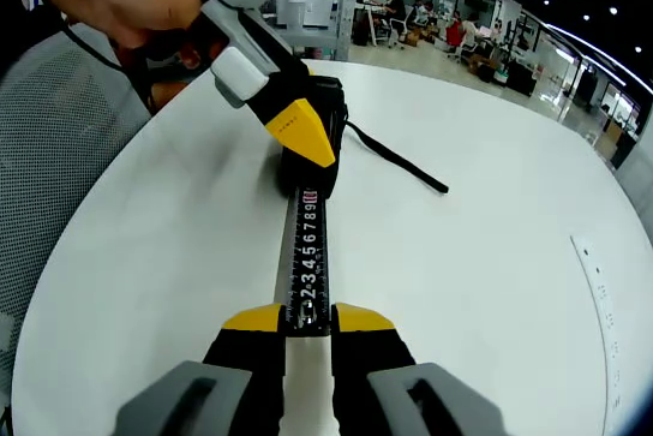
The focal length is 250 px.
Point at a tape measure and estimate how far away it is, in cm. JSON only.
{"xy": [309, 308], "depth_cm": 11.5}
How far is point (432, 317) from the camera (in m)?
0.14
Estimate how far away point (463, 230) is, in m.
0.20
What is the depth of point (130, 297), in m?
0.13
